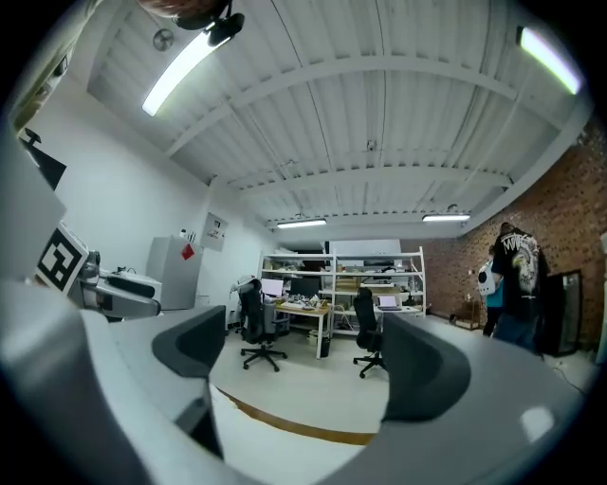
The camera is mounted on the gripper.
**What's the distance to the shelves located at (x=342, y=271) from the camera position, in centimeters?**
~255.6 cm

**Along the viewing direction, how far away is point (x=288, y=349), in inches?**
~67.8 in

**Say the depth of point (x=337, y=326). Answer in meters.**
~2.326 m

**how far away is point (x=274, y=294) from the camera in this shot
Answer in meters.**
~2.423 m

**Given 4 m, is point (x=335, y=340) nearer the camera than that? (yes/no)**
yes

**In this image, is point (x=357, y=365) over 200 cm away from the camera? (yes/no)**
no

